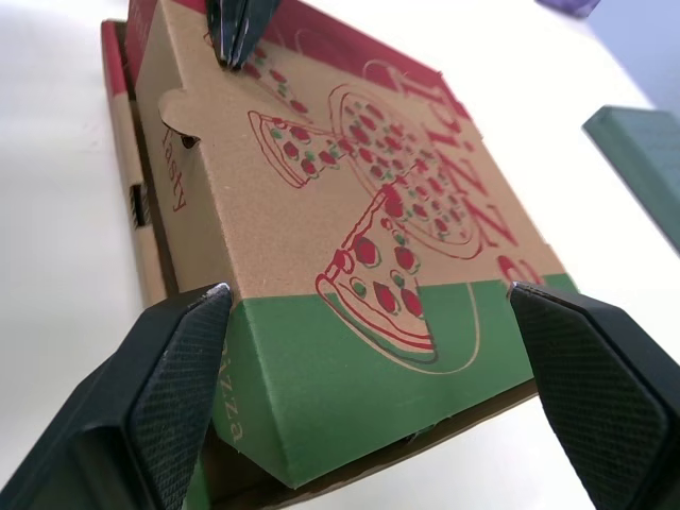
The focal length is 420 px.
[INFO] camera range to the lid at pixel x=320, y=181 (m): 0.15
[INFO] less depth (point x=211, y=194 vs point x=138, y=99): point x=211, y=194
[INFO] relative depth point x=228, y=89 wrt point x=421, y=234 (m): -0.03
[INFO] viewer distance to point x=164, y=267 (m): 0.14
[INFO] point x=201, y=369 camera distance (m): 0.08
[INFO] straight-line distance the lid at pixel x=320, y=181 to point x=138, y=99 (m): 0.08
